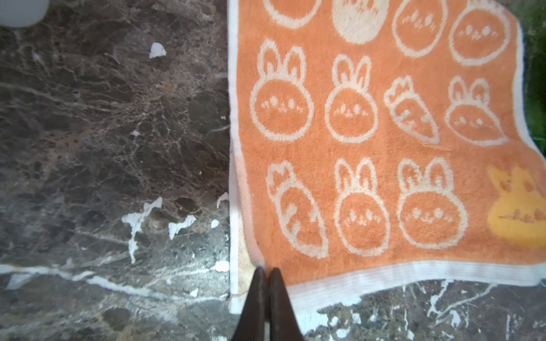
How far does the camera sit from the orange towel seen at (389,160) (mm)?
154
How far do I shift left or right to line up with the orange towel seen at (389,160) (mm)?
right by 102
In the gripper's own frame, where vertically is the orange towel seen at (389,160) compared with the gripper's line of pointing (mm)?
up by 25
